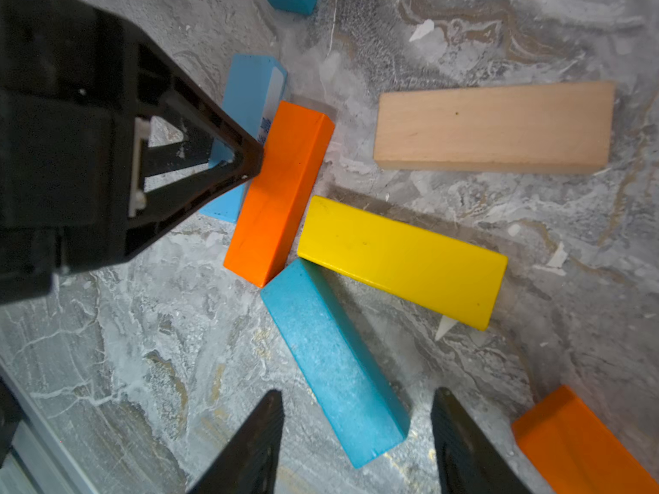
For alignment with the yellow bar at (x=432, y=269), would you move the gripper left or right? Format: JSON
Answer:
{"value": "right"}
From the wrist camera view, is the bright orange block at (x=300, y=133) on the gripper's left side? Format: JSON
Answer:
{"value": true}
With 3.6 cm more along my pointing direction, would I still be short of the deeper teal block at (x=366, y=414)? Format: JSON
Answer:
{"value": false}
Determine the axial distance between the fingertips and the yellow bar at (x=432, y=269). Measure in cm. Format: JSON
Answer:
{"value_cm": 4.3}
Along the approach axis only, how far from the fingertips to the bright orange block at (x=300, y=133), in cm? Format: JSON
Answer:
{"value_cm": 9.3}
